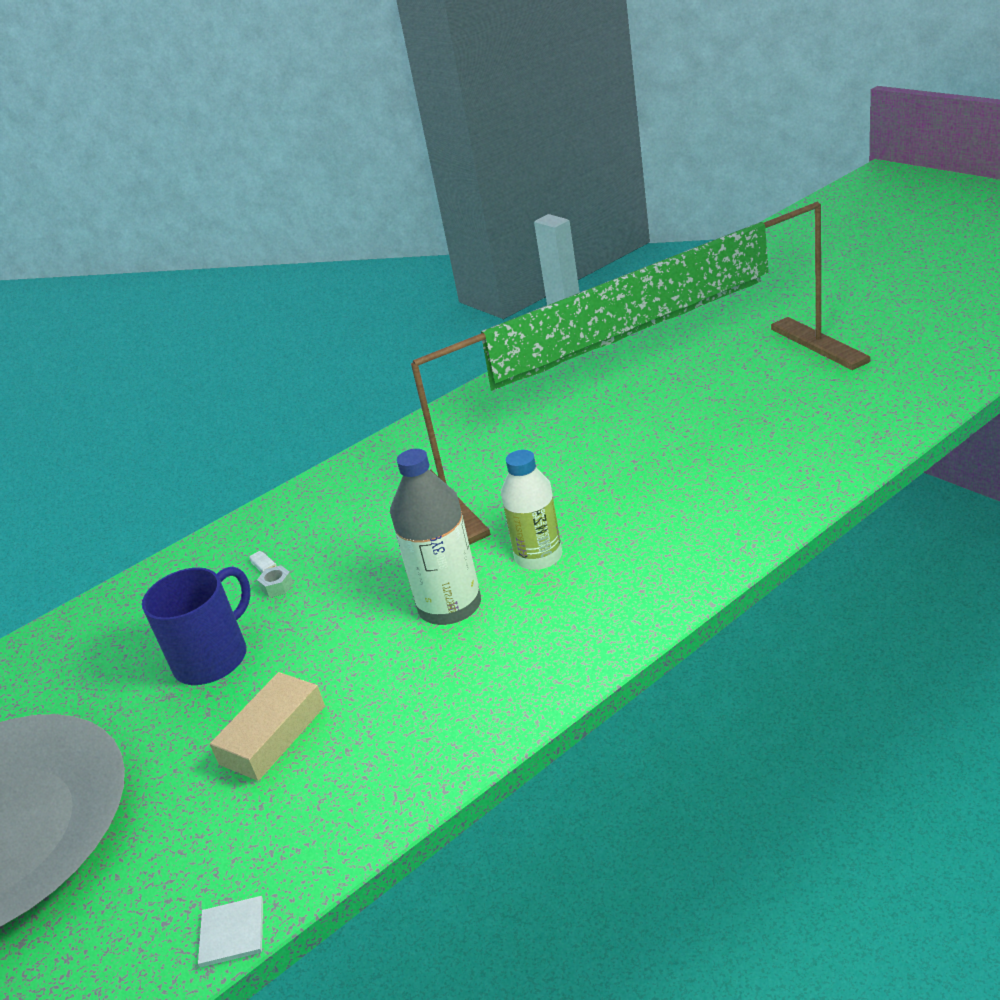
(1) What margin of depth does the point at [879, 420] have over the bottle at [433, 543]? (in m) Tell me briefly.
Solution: It's 0.23 m deeper.
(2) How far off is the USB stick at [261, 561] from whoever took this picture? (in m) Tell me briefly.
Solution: Depth: 1.29 m.
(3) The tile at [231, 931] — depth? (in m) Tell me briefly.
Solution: I'd say 0.89 m.
